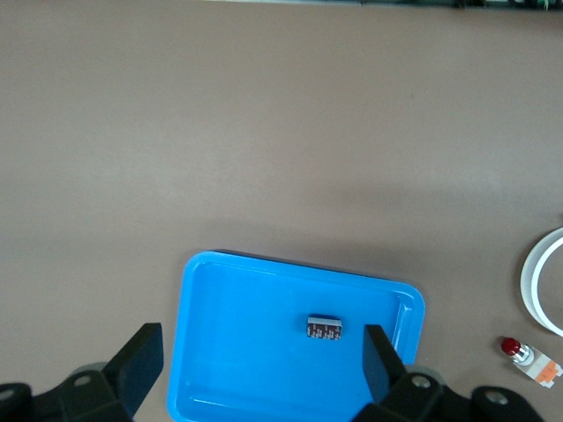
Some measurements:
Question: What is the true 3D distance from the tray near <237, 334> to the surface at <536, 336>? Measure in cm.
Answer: 43.5 cm

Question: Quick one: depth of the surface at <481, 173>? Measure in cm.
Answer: 47.2 cm

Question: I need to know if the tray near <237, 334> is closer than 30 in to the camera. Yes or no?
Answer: yes

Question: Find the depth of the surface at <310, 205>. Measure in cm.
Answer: 48.1 cm

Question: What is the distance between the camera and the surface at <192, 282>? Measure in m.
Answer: 0.469 m

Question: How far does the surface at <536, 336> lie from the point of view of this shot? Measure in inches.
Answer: 19.3 in

